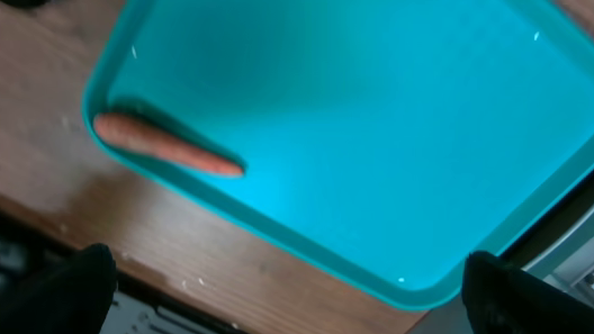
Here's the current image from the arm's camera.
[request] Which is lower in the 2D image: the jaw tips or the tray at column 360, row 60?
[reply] the jaw tips
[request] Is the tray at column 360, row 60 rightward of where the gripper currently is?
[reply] yes
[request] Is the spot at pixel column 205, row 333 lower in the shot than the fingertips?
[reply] yes
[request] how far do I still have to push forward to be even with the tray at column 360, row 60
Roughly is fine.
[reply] about 23cm
